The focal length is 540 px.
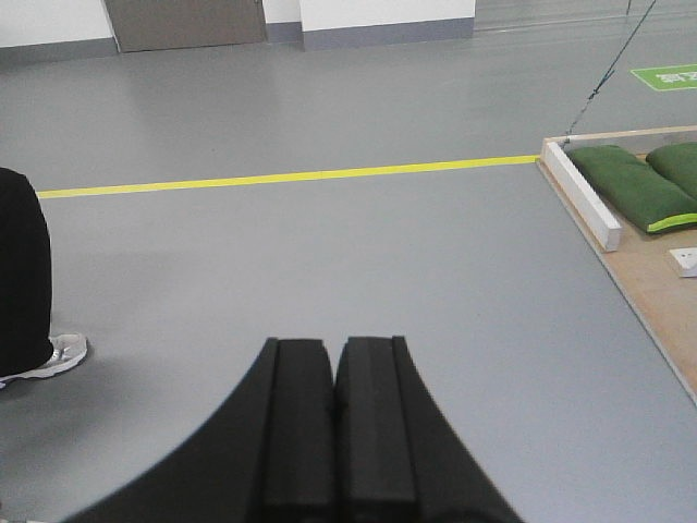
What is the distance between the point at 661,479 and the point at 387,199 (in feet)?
3.539

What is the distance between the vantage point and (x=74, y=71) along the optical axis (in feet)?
10.608

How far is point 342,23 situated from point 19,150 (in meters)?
1.773

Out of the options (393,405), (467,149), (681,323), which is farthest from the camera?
(467,149)

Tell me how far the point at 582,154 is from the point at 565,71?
1.000 metres

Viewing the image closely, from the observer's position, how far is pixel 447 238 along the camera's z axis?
5.237 feet

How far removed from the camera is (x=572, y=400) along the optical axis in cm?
111.7

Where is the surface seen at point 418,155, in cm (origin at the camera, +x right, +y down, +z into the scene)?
(31.5, -30.7, 202.0)

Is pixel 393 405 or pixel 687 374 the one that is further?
pixel 687 374

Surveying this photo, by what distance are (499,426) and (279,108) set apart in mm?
1825

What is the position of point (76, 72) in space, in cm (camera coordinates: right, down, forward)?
(-152.0, -97.2, 321.1)

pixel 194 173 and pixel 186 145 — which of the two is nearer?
pixel 194 173

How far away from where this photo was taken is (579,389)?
1.135 meters

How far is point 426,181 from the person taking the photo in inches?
73.31

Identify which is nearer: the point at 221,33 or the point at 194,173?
the point at 194,173

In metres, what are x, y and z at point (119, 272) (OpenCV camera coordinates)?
(-0.637, 0.106, 1.605)

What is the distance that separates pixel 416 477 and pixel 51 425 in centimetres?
131.7

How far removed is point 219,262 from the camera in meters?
1.601

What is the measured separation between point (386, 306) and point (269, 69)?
197.0 centimetres

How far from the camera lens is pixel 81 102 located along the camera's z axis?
278.6cm

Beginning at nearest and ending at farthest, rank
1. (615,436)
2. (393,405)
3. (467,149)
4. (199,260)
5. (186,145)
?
1. (393,405)
2. (615,436)
3. (199,260)
4. (467,149)
5. (186,145)

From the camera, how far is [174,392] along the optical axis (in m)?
1.225

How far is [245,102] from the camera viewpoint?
2.597m
